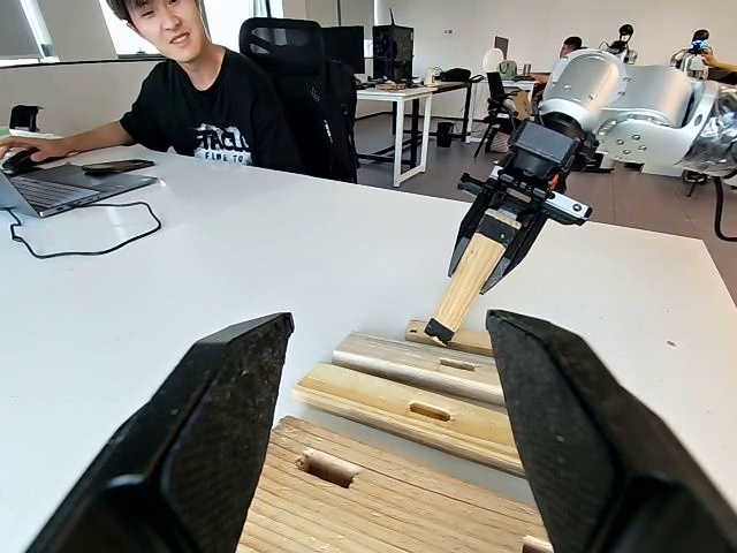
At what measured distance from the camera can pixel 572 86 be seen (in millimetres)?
257

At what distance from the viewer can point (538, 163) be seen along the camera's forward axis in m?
0.24

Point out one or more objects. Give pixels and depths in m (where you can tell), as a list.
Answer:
- laptop (46, 190)
- short crossbar (470, 277): 0.270 m

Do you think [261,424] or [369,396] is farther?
[369,396]

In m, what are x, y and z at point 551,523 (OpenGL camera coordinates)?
(0.033, -0.043, -0.066)

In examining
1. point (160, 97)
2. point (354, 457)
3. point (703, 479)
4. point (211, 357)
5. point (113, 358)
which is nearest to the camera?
point (703, 479)

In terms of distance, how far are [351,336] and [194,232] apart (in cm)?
37.1

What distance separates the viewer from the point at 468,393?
10.70 inches

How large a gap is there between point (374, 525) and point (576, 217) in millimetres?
245

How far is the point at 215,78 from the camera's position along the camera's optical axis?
0.89 m

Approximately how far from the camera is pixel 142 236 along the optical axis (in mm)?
531

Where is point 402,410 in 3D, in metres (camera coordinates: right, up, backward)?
(0.018, -0.082, -0.255)

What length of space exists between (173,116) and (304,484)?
1.08 m

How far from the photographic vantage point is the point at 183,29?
801 mm

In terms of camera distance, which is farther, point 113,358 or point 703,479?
point 113,358

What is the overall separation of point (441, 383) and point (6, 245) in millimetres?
655

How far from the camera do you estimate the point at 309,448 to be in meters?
0.23

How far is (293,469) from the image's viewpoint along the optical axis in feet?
0.70
